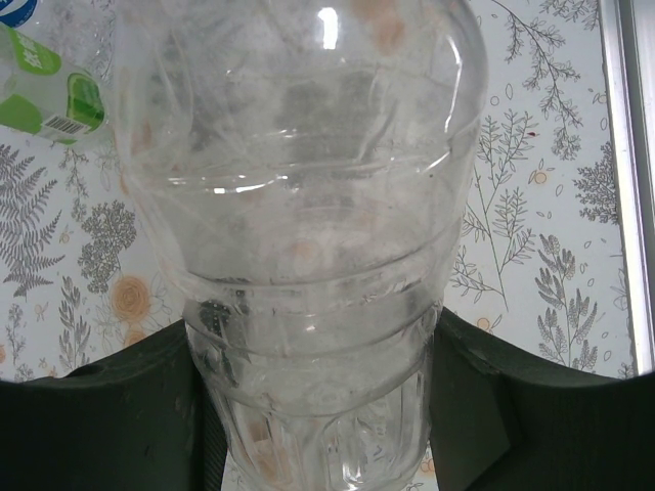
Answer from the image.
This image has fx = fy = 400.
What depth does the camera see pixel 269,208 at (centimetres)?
29.9 centimetres
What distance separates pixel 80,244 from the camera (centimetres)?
36.8 centimetres
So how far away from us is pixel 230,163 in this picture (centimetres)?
30.3 centimetres
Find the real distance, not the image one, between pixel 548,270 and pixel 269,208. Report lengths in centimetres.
19.9 centimetres
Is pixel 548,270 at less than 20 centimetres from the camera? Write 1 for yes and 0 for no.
0
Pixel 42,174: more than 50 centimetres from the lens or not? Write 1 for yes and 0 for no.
0
